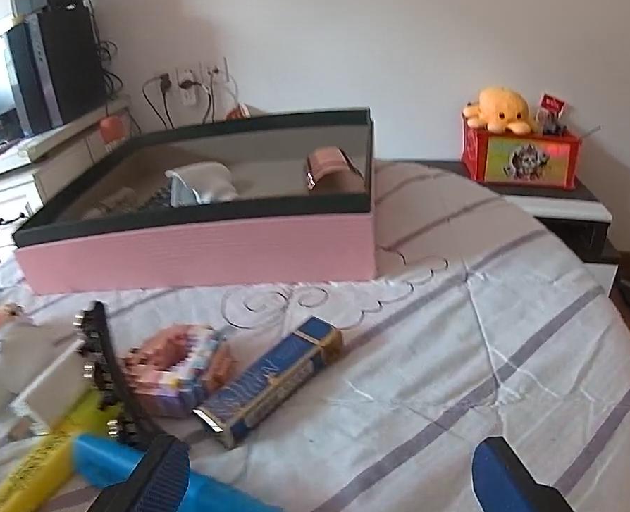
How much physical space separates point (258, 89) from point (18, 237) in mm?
1145

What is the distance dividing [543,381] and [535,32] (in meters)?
1.315

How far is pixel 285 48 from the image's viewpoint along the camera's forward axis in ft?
4.049

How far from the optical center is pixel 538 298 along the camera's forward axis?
0.762 ft

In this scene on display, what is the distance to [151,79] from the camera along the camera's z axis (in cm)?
131.2

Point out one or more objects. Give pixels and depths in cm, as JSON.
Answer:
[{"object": "nightstand", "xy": [541, 200], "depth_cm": 105.8}, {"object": "blue marker", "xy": [224, 510], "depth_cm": 12.9}]

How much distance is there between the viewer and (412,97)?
49.79 inches

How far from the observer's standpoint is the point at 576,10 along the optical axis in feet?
3.346

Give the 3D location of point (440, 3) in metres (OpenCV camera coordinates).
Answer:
(0.357, -0.769, 1.100)

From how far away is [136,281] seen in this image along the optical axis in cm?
29.1

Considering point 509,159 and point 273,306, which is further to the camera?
point 509,159

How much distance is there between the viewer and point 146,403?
18.7 centimetres

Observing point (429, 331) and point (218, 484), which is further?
point (429, 331)

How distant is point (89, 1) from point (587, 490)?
1.659 metres

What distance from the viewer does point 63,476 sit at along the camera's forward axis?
15.7 cm

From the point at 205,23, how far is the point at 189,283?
1222mm

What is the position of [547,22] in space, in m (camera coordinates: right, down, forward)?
(0.690, -0.754, 1.063)
